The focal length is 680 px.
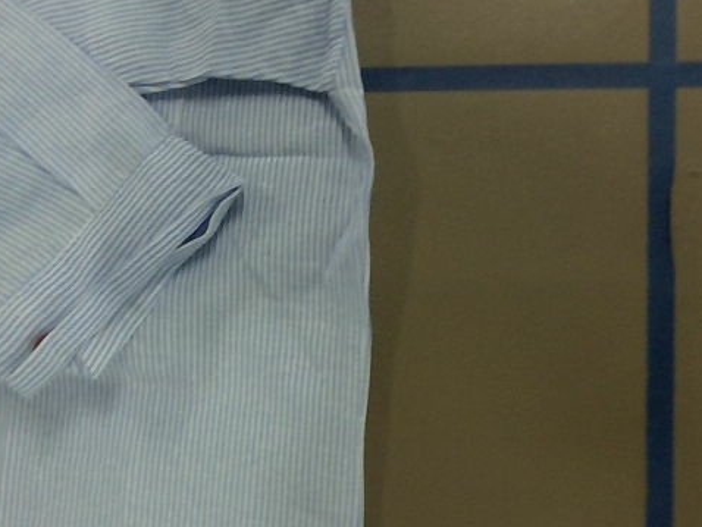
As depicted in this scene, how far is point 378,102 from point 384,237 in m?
0.054

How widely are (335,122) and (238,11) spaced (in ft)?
0.195

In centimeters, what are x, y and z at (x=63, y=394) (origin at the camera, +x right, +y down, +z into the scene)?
(-11.7, 5.3, 27.5)

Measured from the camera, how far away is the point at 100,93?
277mm

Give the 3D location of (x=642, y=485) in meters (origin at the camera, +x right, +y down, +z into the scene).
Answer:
(0.107, 0.081, 0.250)

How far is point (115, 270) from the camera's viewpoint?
26.4 cm

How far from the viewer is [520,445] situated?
256mm

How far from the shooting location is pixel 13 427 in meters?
0.276

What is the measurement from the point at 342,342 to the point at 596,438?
0.101 m

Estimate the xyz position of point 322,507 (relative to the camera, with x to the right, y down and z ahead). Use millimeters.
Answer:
(-11, 94, 260)

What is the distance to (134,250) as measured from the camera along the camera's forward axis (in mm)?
265

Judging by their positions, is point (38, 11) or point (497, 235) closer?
point (497, 235)

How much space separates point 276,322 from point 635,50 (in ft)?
0.561

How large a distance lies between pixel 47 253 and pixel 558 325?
0.200m

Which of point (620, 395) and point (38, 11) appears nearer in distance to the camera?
point (620, 395)

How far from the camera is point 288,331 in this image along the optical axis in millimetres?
268

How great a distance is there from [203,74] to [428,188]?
10.1 cm

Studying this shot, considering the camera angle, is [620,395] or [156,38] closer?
[620,395]

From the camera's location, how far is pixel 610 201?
256 mm

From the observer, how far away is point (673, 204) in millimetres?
253

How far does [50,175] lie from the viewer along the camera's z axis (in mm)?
275
